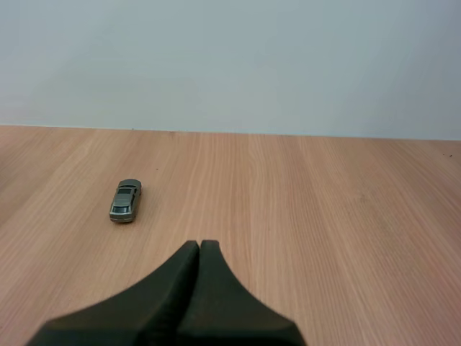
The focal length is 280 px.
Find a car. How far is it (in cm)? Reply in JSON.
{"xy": [125, 203], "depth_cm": 29.7}
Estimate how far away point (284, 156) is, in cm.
42.3
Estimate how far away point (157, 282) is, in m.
0.075
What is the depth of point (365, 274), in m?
0.255
